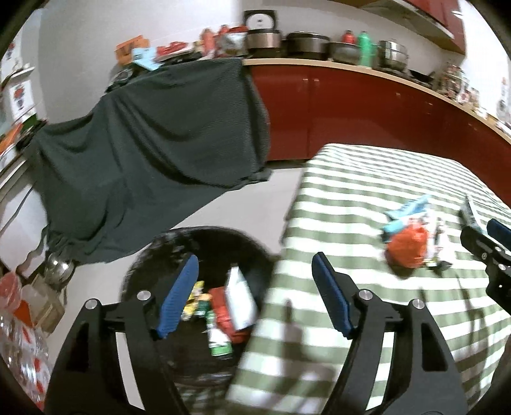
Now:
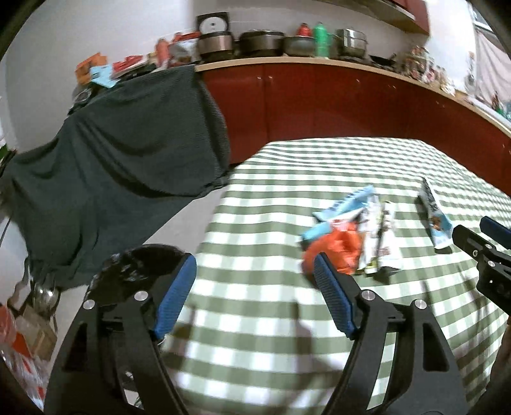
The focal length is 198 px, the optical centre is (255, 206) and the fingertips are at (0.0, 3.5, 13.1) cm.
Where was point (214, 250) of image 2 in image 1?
[306, 235]
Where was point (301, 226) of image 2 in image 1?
[377, 222]
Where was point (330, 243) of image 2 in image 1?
[413, 235]
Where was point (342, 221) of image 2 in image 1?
[414, 219]
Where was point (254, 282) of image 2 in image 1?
[347, 266]
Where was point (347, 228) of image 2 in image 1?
[419, 225]
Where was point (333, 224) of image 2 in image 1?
[409, 221]
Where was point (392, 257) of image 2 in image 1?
[446, 255]
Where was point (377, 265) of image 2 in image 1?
[436, 260]
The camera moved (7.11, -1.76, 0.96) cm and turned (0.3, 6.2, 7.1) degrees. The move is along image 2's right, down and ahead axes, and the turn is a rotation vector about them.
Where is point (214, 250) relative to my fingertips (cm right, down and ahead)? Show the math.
Match in image 1: (306, 235)
Lens distortion: small
Corrected for the turn = (306, 235) rotated by (-0.3, -6.2, -7.1) degrees = (287, 230)
Parallax in x = 287 - 214 = 73 px
Pixels from centre = 287 - 255 = 32 px
Depth = (focal length * move right - pixels from centre * move ahead) / parallax = (198 * 7.11 - 32 * 0.96) / 73 = (1407.78 - 30.72) / 73 = 1377.06 / 73 = 18.9 cm
Right of the camera = (x - centre x) * depth / focal length = (214 - 255) * 18.9 / 198 = -3.9 cm
Down from the camera = (y - centre y) * depth / focal length = (250 - 206) * 18.9 / 198 = 4.2 cm
Offset = (right, down, depth) - fingertips = (-3.9, 4.2, 18.9) - (0.0, 3.5, 13.1) = (-3.9, 0.7, 5.8) cm
Between the fingers? no
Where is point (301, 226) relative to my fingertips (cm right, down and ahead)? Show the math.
Match in image 1: (377, 222)
Lens distortion: too large to triangulate
Depth ~ 19.6 cm
Right of the camera = (x - centre x) * depth / focal length = (301 - 255) * 19.6 / 198 = 4.6 cm
Down from the camera = (y - centre y) * depth / focal length = (226 - 206) * 19.6 / 198 = 2.0 cm
Offset = (right, down, depth) - fingertips = (4.6, 2.0, 19.6) - (0.0, 3.5, 13.1) = (4.6, -1.5, 6.5) cm
Between the fingers? no
